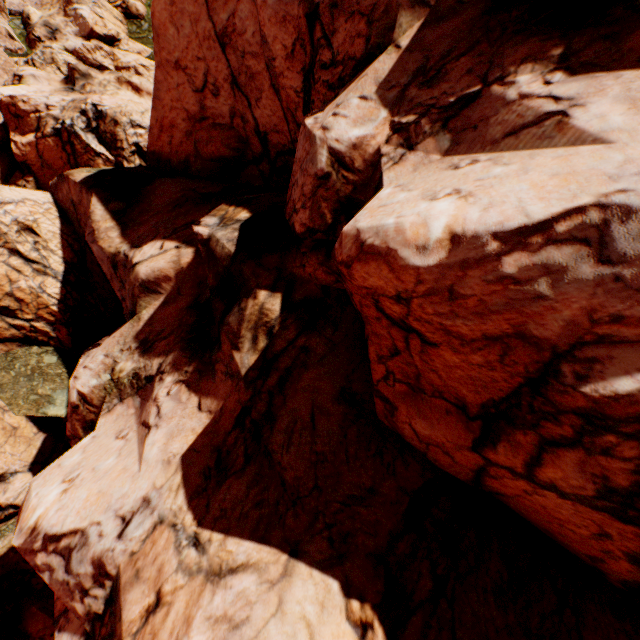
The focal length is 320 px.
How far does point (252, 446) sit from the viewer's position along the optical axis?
10.2 meters

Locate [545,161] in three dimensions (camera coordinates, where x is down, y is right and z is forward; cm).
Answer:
(-334, 475, 674)

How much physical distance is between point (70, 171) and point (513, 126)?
27.0 m

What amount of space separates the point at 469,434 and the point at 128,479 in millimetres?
11114

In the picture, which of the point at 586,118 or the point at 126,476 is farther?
the point at 126,476

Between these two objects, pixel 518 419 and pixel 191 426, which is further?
pixel 191 426

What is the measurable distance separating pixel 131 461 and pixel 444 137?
598 inches

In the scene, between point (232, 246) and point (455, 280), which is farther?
point (232, 246)

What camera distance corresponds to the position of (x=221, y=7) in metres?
16.4

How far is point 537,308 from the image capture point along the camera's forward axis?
5504 mm

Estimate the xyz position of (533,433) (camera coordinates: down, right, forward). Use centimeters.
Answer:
(223, 420, 629)

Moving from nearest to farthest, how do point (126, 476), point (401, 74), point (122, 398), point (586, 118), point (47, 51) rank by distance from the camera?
point (586, 118)
point (401, 74)
point (126, 476)
point (122, 398)
point (47, 51)

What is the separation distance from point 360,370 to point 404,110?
27.6 ft

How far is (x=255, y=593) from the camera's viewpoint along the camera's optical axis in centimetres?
741

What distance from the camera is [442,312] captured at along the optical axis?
21.3 ft

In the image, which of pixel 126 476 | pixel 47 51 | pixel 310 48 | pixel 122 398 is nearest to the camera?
pixel 126 476

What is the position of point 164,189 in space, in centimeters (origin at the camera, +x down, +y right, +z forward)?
(-831, -990, 2038)

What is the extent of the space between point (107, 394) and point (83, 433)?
270 cm

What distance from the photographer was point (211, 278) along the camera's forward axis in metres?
13.2

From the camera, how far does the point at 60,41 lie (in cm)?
3014

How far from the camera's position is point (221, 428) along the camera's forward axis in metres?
11.2

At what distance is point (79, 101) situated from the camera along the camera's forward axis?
77.4ft

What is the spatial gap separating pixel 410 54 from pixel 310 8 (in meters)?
5.51
